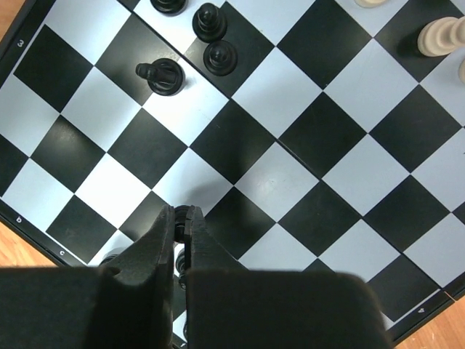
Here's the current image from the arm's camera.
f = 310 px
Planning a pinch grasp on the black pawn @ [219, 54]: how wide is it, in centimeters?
approximately 1.6 cm
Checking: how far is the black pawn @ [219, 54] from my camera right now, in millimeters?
approximately 145 mm
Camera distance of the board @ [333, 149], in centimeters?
approximately 15.8 cm
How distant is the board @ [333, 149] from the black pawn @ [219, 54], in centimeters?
approximately 7.4 cm
